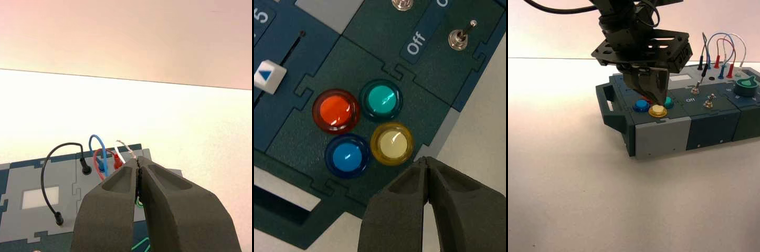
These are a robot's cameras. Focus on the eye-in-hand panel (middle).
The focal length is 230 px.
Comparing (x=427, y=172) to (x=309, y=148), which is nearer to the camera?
(x=427, y=172)

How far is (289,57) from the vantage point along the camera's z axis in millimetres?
168

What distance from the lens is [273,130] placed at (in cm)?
16.7

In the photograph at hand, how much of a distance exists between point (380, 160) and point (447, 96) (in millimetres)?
73

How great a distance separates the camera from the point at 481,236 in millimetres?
65

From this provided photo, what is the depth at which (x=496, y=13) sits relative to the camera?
179mm

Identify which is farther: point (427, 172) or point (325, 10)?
point (325, 10)

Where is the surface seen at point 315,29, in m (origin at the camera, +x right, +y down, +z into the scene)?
(-0.045, -0.069, 0.169)

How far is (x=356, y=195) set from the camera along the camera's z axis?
17.2 centimetres

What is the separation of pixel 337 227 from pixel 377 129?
14.6cm

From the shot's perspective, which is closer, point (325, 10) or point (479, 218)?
point (479, 218)

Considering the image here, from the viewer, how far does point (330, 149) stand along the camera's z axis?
0.543 ft

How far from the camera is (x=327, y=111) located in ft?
0.53

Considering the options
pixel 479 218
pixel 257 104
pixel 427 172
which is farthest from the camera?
pixel 257 104

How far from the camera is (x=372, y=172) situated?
174mm

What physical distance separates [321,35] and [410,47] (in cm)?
6.5

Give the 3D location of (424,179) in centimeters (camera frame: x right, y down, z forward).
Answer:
(2.0, 2.4, 10.1)

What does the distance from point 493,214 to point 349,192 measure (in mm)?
121

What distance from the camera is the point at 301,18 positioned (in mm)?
169

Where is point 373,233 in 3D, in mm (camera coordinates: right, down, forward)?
(-2, 33, 70)

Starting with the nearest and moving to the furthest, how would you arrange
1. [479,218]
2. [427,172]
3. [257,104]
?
[479,218]
[427,172]
[257,104]

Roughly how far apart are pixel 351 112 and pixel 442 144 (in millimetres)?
74

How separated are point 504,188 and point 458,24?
21.4 cm
